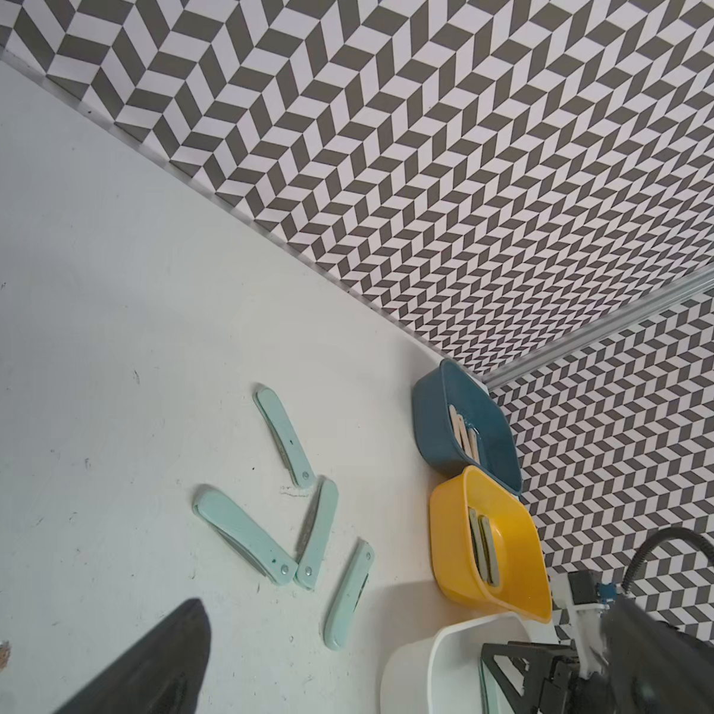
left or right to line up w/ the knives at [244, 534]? It's left for the knives at [244, 534].
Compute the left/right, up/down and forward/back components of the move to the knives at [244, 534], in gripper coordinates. It's 11.5 cm left, 15.4 cm down and 16.8 cm forward in the gripper's frame.
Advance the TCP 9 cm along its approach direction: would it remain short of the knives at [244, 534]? Yes.
